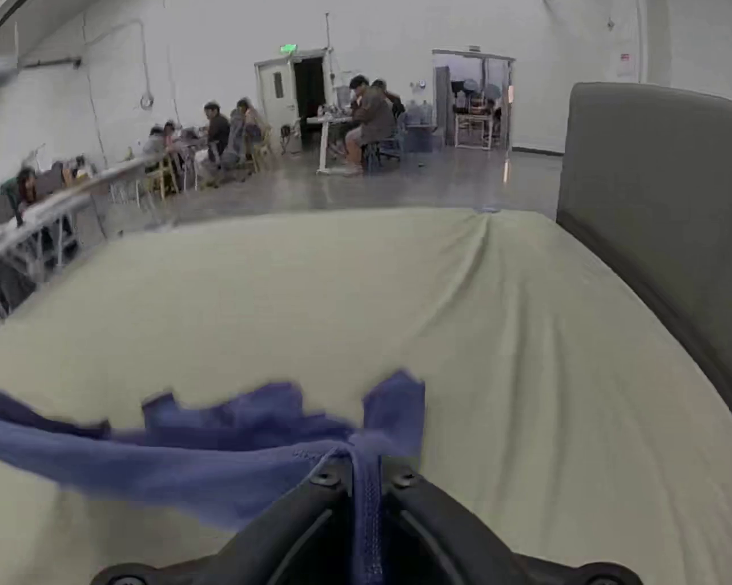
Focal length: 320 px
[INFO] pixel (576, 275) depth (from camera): 0.7 m.
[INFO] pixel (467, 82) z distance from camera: 5.6 m.
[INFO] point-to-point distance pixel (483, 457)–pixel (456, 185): 3.7 m.
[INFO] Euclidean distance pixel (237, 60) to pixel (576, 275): 7.3 m.
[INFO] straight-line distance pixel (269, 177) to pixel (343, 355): 4.5 m.
